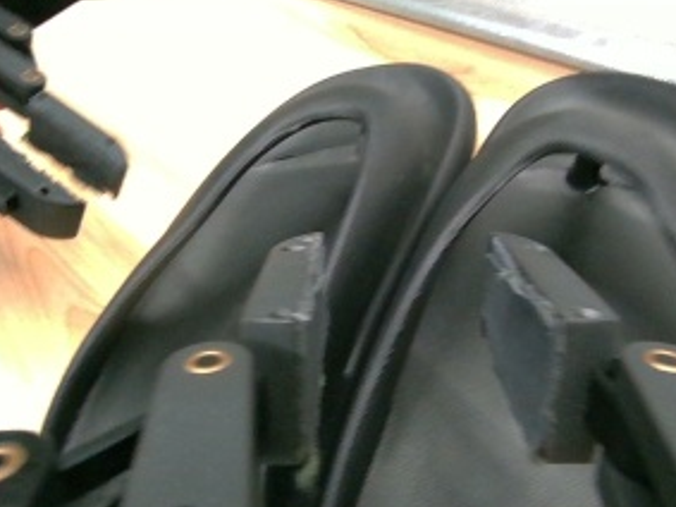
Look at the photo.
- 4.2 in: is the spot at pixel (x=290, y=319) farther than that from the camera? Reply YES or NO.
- NO
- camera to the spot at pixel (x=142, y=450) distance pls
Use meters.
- 0.056 m
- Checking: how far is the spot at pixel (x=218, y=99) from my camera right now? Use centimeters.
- 31.7 cm
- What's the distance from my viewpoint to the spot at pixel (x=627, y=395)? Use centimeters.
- 6.3 cm
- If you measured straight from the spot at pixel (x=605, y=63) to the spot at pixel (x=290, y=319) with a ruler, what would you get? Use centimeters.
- 23.0 cm
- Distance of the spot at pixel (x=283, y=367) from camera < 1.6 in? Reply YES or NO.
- NO
